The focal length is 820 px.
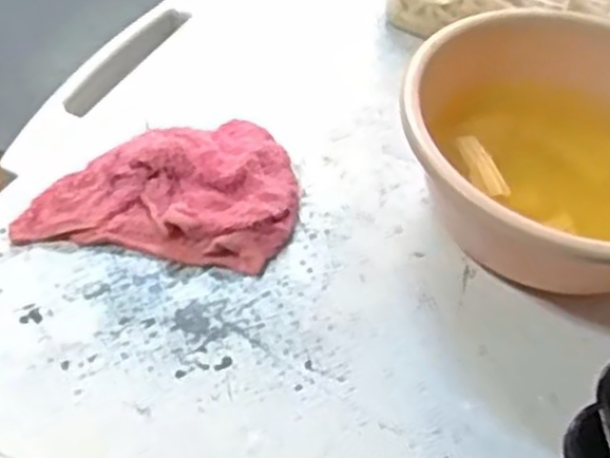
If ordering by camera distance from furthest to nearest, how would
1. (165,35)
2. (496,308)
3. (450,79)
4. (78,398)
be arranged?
(165,35)
(450,79)
(496,308)
(78,398)

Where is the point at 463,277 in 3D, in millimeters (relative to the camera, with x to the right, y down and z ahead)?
(114, 35, 585)

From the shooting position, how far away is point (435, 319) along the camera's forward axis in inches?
21.96

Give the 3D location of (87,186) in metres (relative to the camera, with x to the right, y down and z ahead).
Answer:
(-0.158, -0.031, 0.605)

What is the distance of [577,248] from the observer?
19.40 inches

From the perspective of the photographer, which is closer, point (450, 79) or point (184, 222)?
point (184, 222)

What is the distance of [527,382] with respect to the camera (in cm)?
53.0

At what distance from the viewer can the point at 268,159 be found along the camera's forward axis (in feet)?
2.006

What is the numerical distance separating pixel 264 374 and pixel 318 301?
6.5 centimetres

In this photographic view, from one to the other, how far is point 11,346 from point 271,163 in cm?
21.7

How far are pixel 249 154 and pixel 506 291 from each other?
0.694ft

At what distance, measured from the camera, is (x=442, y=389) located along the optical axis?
1.716ft

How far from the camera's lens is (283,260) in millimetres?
583

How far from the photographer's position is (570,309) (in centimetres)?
57.3

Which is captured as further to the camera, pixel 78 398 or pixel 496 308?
pixel 496 308

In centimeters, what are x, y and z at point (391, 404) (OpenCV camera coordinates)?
(5.4, 11.0, 51.4)

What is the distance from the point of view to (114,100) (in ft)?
2.286

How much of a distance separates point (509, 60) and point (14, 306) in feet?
1.414

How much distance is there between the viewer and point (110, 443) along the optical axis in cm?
48.9

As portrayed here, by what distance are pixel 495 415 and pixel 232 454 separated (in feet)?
0.539

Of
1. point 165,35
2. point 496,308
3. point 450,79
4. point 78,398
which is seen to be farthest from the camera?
point 165,35

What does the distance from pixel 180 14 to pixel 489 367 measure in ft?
1.483

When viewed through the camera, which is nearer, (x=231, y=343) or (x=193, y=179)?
(x=231, y=343)
